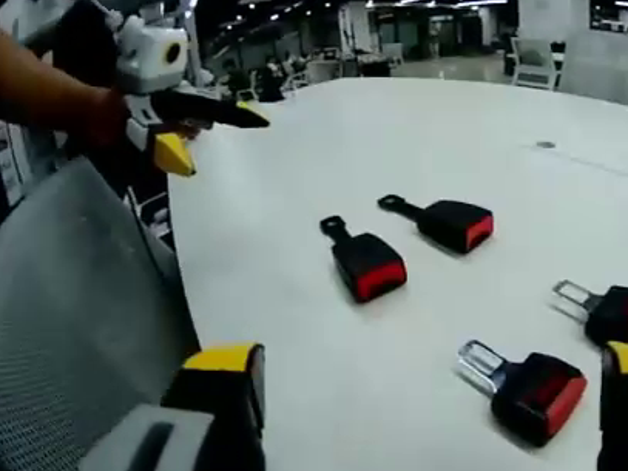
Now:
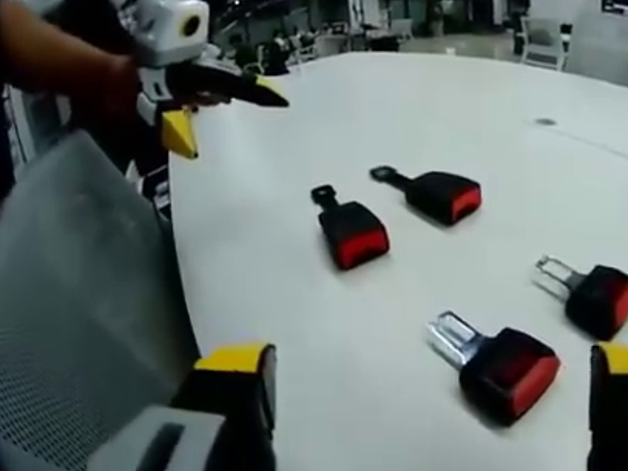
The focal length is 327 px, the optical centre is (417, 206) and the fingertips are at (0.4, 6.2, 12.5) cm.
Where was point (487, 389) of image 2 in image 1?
[522, 413]
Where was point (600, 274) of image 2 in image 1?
[616, 294]
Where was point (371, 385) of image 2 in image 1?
[402, 416]
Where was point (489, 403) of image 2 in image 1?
[522, 426]
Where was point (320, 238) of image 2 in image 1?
[335, 271]
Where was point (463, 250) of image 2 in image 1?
[479, 278]
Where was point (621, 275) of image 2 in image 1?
out of view
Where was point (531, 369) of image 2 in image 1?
[562, 391]
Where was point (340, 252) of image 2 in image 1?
[357, 284]
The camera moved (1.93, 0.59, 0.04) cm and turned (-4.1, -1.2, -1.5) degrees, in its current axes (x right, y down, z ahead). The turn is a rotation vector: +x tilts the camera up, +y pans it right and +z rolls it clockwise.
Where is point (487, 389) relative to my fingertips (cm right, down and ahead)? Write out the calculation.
Match in image 1: (522, 413)
Lens distortion: too large to triangulate
Depth by eye: about 15.2 cm
Right of the camera: about 3.7 cm
Down from the camera: about 9.8 cm
Offset = (right, down, depth) - fingertips = (3.7, 9.8, 15.2) - (0.4, 6.2, 12.5) = (3.3, 3.6, 2.7) cm
Is that point where the fingertips would close? no
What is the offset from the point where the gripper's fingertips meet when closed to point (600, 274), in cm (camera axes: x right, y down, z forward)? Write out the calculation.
Match in image 1: (616, 294)
Lens distortion: too large to triangulate
Depth by eye: about 20.6 cm
Right of the camera: about 13.3 cm
Down from the camera: about 4.9 cm
Offset = (right, down, depth) - fingertips = (13.3, 4.9, 20.6) - (0.4, 6.2, 12.5) = (12.9, -1.3, 8.1) cm
Is that point where the fingertips would close? no
